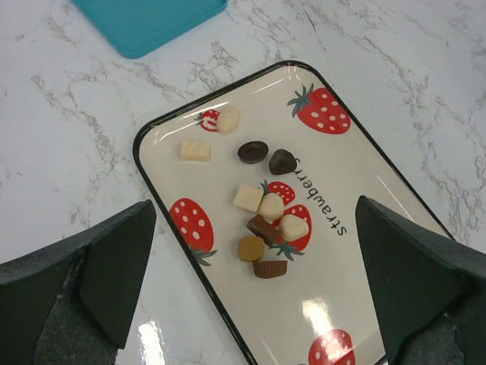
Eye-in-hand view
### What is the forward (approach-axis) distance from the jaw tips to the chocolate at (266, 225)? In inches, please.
About 4.4 inches.

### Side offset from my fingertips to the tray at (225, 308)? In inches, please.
Left: 1.2 inches.

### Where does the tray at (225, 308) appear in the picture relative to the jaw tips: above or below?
Below.

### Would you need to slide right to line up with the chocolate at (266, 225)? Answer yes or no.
Yes.

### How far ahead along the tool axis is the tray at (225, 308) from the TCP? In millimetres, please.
About 36 millimetres.

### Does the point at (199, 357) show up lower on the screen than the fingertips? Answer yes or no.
Yes.

